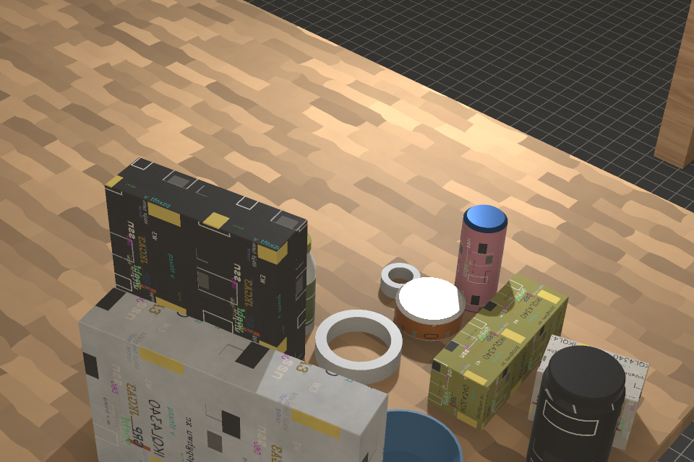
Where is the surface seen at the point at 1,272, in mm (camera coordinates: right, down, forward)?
(-435, 52, 1461)

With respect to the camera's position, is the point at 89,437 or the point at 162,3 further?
the point at 162,3

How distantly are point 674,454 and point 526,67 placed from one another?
134.7cm

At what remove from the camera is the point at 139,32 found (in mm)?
1955

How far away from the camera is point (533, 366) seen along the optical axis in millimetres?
1355

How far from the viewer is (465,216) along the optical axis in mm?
1370

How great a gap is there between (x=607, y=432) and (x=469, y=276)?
302 millimetres

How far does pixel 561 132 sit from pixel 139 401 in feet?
6.34

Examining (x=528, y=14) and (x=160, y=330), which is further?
(x=528, y=14)

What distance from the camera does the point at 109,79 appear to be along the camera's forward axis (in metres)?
1.83

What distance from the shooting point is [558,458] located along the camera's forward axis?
1.18 meters

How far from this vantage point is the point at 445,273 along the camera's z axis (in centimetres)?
149.2

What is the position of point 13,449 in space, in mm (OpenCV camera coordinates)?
(-356, 233, 1237)

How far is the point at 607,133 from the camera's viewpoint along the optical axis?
9.410 ft

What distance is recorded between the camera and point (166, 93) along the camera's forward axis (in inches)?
71.17

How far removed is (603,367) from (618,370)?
15 mm

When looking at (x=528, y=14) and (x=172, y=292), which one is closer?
(x=172, y=292)
